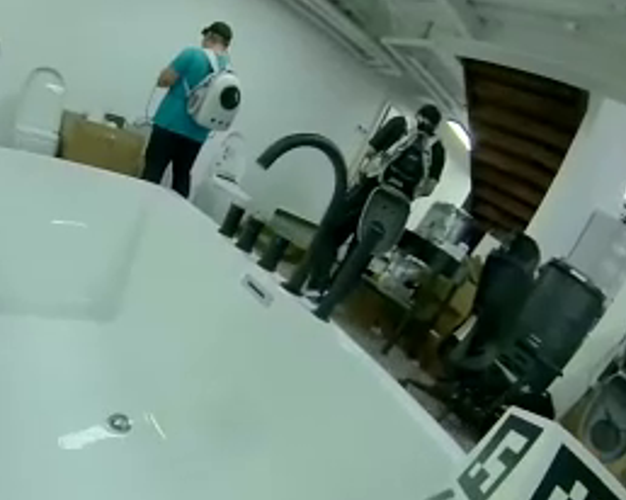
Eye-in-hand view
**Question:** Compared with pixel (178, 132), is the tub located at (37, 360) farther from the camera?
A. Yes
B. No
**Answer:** B.

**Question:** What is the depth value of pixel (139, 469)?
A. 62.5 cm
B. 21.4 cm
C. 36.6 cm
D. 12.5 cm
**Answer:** A.

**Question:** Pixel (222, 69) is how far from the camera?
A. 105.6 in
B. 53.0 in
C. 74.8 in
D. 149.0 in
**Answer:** A.

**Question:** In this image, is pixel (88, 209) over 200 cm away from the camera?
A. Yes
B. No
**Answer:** B.

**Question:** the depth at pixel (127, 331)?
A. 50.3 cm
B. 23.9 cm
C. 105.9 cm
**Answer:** C.

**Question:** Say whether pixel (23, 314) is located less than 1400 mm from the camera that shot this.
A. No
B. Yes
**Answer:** B.

